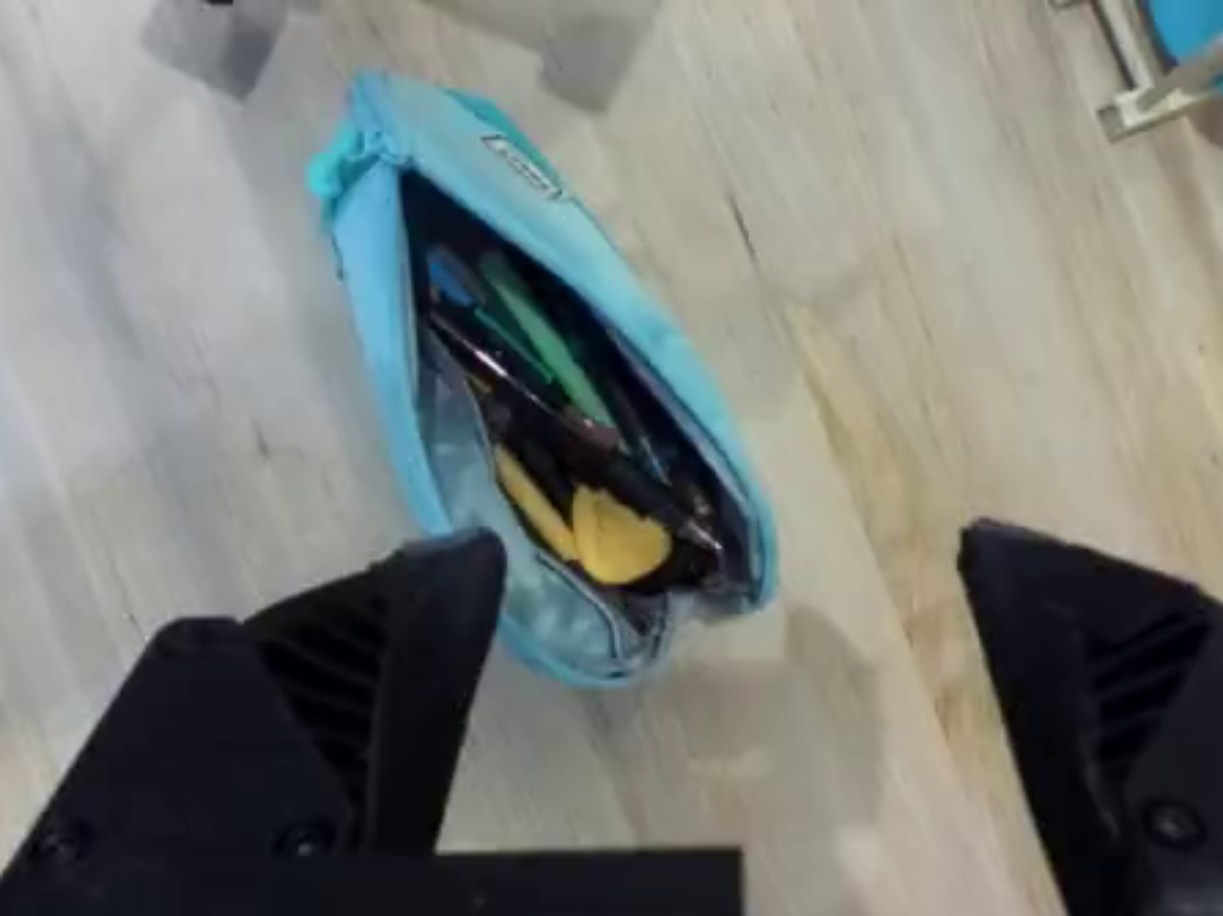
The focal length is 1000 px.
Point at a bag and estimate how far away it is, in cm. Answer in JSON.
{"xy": [431, 174], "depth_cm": 30.6}
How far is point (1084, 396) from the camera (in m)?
0.461
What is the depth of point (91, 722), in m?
0.360
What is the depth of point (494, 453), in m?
0.363
